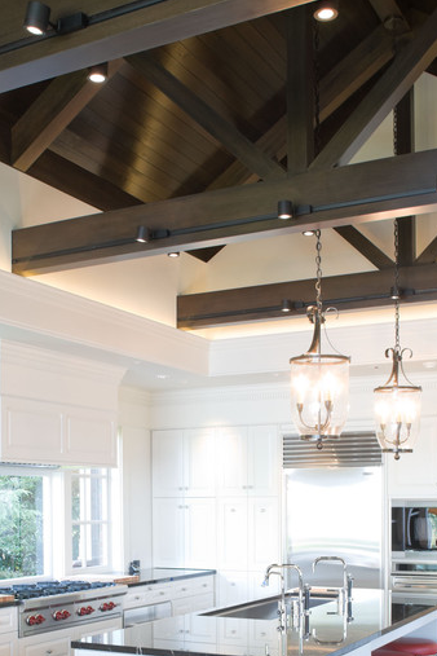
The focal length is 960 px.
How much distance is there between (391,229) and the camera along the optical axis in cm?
802

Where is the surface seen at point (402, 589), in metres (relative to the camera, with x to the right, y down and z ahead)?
(1.52, 2.16, 8.03)

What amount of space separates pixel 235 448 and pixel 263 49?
3689mm

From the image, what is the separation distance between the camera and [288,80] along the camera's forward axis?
5.16 metres

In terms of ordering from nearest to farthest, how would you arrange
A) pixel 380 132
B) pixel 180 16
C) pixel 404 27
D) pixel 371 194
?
pixel 180 16, pixel 371 194, pixel 404 27, pixel 380 132

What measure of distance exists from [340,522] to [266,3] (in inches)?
248

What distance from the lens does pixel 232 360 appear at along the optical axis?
26.6 feet

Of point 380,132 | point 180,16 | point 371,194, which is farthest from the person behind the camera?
point 380,132

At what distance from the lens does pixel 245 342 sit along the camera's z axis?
8.06 meters

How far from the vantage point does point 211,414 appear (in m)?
8.90

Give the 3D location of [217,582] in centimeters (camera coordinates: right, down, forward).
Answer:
(-1, 229, 869)

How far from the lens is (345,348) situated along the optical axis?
25.0ft

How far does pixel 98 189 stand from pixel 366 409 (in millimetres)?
3048

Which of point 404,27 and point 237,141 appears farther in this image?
point 404,27

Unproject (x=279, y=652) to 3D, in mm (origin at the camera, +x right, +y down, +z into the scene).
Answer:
(263, 1391, 4160)

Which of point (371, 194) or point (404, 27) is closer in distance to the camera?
point (371, 194)

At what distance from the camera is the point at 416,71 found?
5.21 meters

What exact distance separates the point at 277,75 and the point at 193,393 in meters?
3.20

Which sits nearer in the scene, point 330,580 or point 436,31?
point 436,31

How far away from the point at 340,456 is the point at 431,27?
424 centimetres

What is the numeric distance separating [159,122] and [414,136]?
2.15 metres

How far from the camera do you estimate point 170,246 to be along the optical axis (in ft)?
17.3

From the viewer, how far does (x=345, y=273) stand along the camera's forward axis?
7.91 m
